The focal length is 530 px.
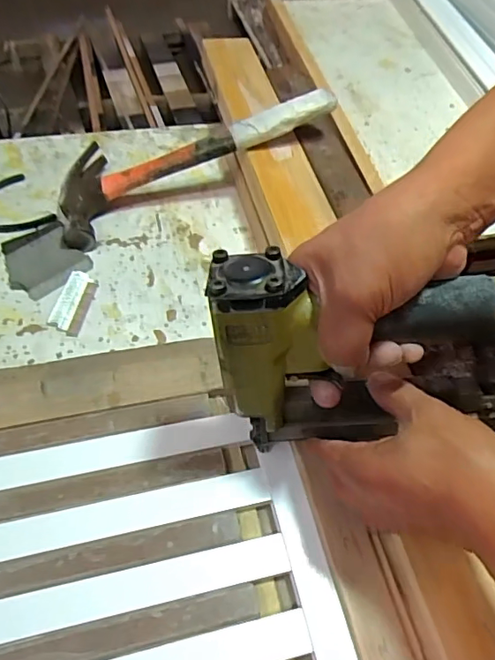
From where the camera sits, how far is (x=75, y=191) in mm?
542

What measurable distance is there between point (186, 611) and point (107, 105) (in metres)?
1.838

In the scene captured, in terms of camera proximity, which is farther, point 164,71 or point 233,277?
point 164,71

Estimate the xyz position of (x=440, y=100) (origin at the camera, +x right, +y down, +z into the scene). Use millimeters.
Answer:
(265, -314, 734)

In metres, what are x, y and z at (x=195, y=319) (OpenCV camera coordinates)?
(-0.048, -0.009, 0.488)

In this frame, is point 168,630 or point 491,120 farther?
point 168,630

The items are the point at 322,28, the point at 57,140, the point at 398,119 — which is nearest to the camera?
the point at 57,140

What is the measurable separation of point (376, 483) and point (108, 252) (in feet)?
1.203

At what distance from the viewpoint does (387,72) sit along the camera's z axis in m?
0.782

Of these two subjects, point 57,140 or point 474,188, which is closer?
point 474,188

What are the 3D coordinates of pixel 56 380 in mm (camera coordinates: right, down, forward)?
(-147, 39, 407)

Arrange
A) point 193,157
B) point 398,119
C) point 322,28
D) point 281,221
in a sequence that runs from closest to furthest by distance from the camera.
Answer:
point 281,221, point 193,157, point 398,119, point 322,28

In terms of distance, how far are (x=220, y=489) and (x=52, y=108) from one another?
5.507ft

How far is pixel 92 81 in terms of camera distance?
187.3cm

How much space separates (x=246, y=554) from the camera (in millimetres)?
335

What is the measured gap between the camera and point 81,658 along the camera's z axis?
0.973ft

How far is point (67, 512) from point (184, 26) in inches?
83.92

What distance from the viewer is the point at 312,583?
0.324m

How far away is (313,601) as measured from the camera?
0.318 metres

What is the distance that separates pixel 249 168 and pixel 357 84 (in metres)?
0.322

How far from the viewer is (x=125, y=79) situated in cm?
189.6

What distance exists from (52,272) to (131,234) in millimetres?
90

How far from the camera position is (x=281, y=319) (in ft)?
0.903
